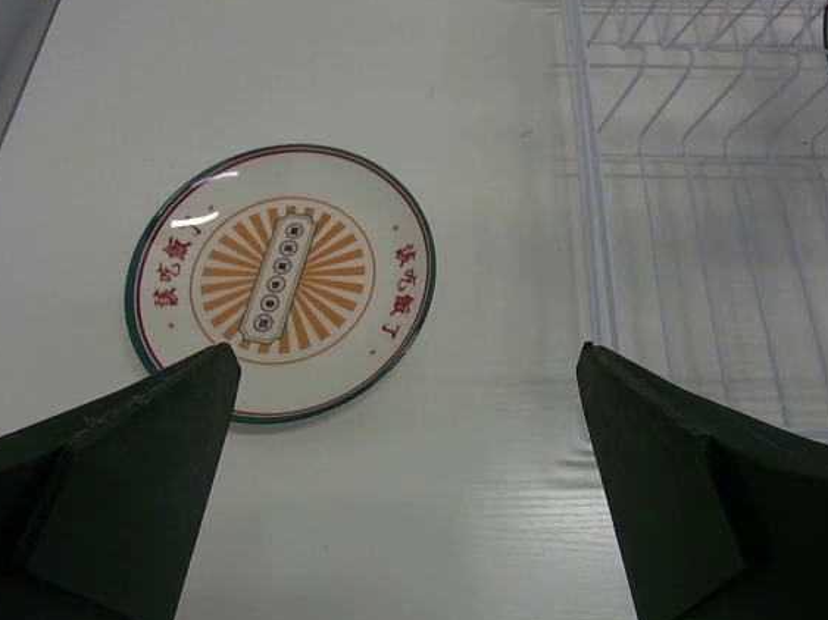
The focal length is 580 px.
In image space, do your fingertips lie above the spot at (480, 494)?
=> Yes.
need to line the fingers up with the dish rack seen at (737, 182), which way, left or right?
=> The dish rack? right.
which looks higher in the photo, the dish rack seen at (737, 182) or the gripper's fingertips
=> The dish rack seen at (737, 182) is higher in the photo.
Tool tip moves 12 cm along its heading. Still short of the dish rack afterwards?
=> Yes
